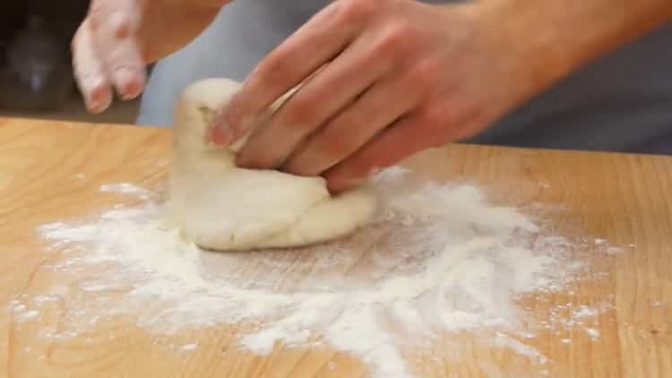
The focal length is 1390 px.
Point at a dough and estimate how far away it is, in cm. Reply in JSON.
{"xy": [248, 193], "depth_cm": 75.6}
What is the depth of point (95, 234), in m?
0.76
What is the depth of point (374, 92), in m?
0.73
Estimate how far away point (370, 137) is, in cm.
74.5
